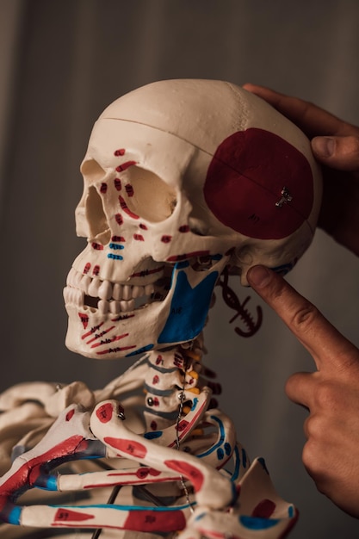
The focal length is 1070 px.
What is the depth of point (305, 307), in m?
0.776
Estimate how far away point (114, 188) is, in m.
0.754
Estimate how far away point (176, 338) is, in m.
0.777
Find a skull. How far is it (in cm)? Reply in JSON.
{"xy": [182, 212], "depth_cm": 73.2}
